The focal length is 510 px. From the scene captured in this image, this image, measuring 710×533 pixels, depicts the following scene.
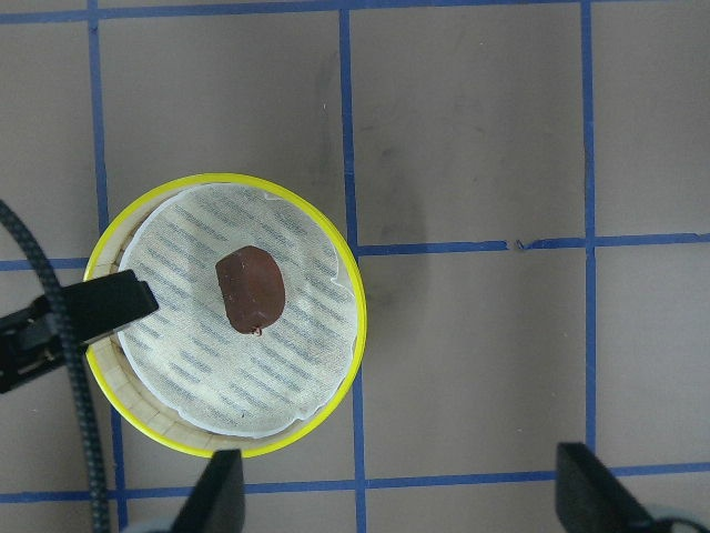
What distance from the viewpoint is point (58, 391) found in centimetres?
51.5

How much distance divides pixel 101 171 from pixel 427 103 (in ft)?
1.072

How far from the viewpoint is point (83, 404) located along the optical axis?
26.9 cm

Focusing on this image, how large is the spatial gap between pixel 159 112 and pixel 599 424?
0.543 m

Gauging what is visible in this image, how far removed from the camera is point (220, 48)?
49.6 cm

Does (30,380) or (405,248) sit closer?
(30,380)

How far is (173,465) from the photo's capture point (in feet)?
1.717

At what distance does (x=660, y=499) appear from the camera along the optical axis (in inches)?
20.99

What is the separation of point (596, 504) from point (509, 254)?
1.343 ft

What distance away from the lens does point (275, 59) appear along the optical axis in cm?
49.8

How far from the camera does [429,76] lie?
1.643ft

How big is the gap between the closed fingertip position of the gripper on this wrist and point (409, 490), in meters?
0.409

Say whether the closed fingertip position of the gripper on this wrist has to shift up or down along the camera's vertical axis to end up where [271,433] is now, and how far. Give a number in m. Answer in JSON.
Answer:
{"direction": "down", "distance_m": 0.086}

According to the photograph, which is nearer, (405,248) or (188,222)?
(188,222)

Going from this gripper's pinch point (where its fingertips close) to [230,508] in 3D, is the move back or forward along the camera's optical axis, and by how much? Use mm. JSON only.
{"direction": "back", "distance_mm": 29}

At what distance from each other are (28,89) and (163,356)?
30.1 cm

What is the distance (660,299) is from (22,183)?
2.121 feet

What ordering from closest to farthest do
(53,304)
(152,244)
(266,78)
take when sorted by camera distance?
(53,304), (152,244), (266,78)

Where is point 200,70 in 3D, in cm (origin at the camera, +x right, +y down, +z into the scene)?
(-15.7, -18.7, 49.7)

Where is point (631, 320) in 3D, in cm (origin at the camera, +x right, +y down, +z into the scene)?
(27.4, 5.8, 52.0)

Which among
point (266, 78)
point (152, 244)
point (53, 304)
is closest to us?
point (53, 304)

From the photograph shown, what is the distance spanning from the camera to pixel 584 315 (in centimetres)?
51.9

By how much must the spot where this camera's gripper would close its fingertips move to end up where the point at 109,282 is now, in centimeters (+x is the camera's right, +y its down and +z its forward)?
(-13.8, -5.0, 9.9)

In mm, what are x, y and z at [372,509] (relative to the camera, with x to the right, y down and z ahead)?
(11, 254, 529)

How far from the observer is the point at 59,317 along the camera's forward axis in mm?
234

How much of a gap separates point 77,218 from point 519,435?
496 millimetres

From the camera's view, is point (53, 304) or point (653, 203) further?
point (653, 203)
